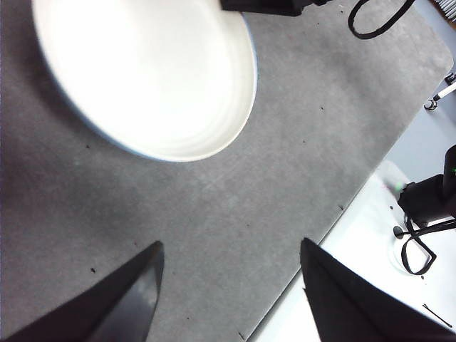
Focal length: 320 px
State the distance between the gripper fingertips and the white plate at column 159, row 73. I estimate 0.244 meters.
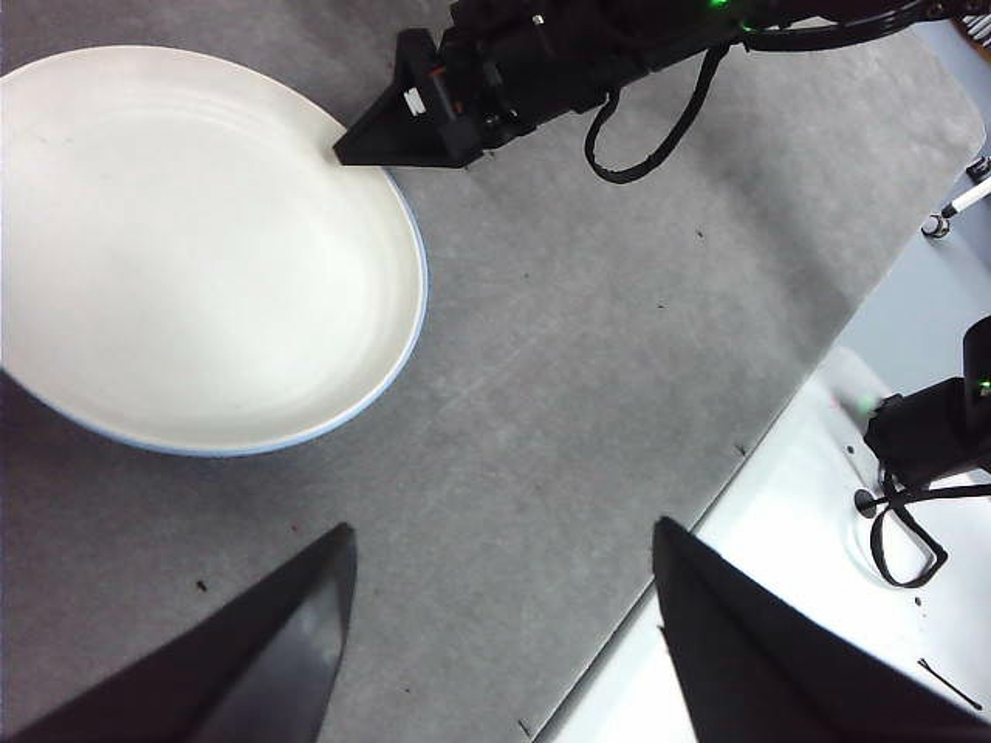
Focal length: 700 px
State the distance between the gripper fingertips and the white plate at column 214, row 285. I estimate 0.244 meters.
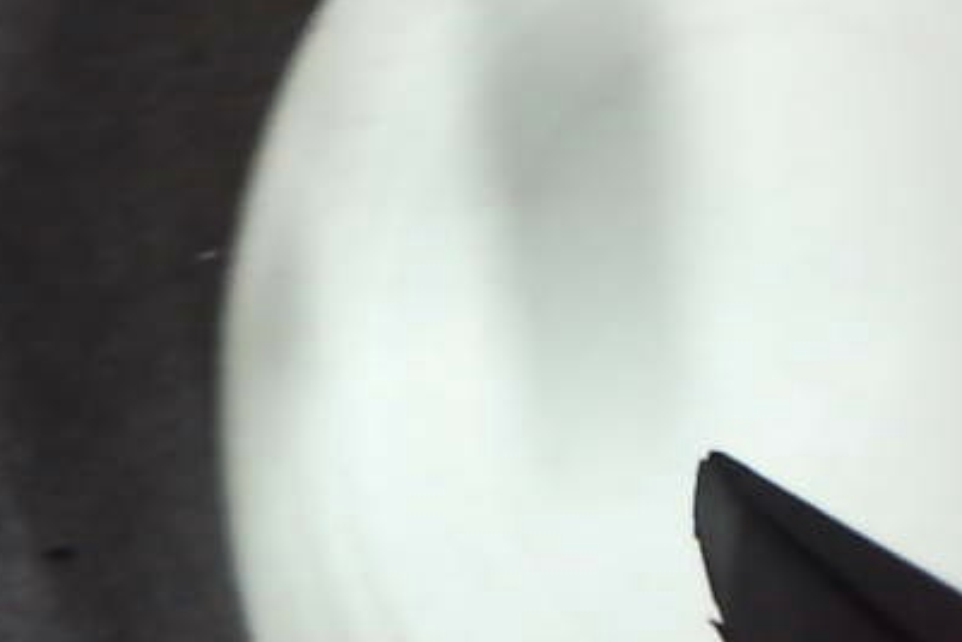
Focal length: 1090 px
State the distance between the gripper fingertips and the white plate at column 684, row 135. I estimate 0.087 meters.
